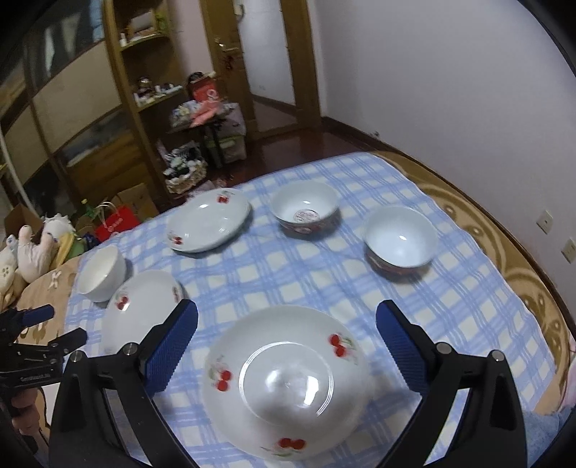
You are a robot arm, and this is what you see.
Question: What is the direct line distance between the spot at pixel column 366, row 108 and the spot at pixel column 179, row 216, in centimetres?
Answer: 162.0

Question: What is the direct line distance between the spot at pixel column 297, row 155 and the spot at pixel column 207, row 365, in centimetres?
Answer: 163.4

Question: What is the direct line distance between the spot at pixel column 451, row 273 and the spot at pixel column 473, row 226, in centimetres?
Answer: 16.4

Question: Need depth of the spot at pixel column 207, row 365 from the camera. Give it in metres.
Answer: 0.222

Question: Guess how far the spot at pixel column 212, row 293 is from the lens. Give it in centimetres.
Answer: 31.6

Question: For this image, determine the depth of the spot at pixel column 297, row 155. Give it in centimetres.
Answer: 163.7

